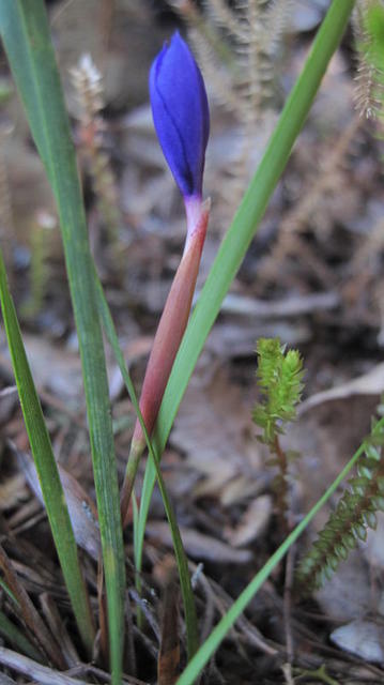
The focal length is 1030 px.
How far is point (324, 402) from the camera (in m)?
0.24
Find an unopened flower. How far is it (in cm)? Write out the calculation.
Pixel: (185, 166)
Endpoints: (125, 513), (181, 37)
Size in the image = sqrt((181 - 125)**2 + (513 - 37)**2) = 479 px
True size ~ 7.3 cm
Distance = focal length * true size / size in the image = 1030 * 7.3 / 479 = 15.7 cm
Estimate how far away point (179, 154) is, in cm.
15.8
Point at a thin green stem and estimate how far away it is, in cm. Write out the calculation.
Pixel: (158, 475)
Endpoints: (94, 270), (194, 652)
Size in the image = sqrt((194 - 94)**2 + (652 - 270)**2) = 395 px
True size ~ 6.0 cm
Distance = focal length * true size / size in the image = 1030 * 6.0 / 395 = 15.6 cm
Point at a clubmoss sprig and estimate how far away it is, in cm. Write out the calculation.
Pixel: (278, 407)
Endpoints: (276, 338), (285, 527)
Size in the image = sqrt((285 - 276)**2 + (527 - 338)**2) = 189 px
True size ~ 2.9 cm
Distance = focal length * true size / size in the image = 1030 * 2.9 / 189 = 15.8 cm
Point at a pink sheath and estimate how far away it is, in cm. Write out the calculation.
Pixel: (171, 329)
Endpoints: (137, 442), (205, 209)
Size in the image = sqrt((205 - 137)**2 + (442 - 209)**2) = 243 px
True size ~ 3.8 cm
Distance = focal length * true size / size in the image = 1030 * 3.8 / 243 = 16.1 cm
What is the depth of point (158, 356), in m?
0.16
